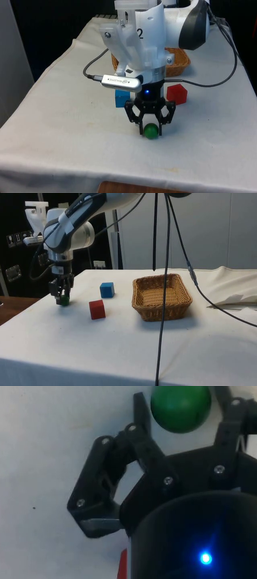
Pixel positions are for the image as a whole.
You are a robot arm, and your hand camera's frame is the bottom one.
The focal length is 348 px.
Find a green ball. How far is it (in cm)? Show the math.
Position in the image: (180, 402)
Edge pixels: (150, 401), (211, 401)
Apparent size = 211 - 150 = 61 px
Actual size ≈ 4.3 cm
Distance from the camera = focal length × actual size / apparent size = 348 × 4.3 / 61 = 24.5 cm
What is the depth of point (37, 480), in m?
0.332
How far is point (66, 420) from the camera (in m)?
0.292
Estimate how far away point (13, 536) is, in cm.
38.1
